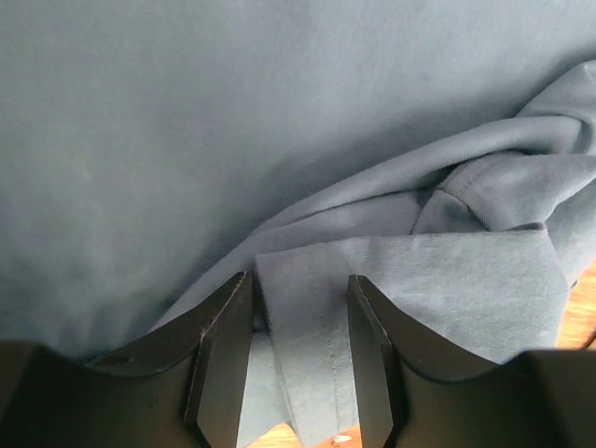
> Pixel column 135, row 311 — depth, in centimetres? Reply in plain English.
Maybe 16.8 centimeters.
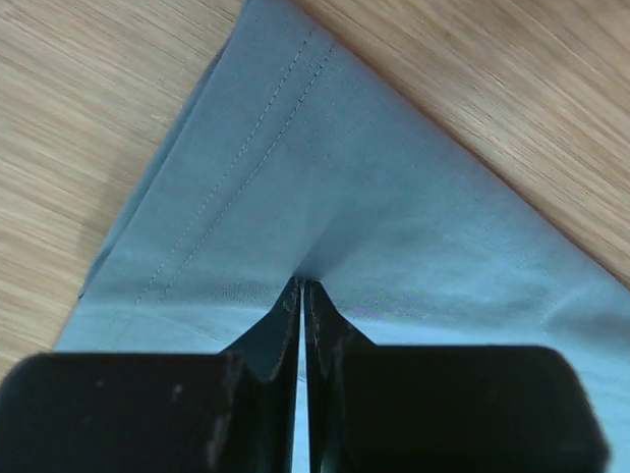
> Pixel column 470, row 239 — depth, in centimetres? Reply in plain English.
Maybe 14.0 centimeters.
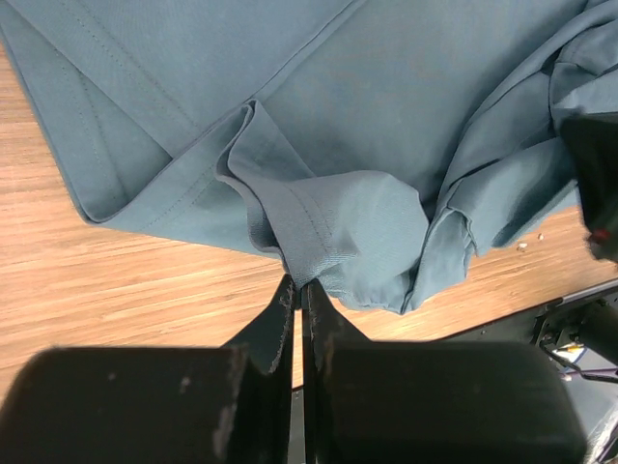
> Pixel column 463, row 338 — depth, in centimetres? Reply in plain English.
Maybe 41.9 centimeters.
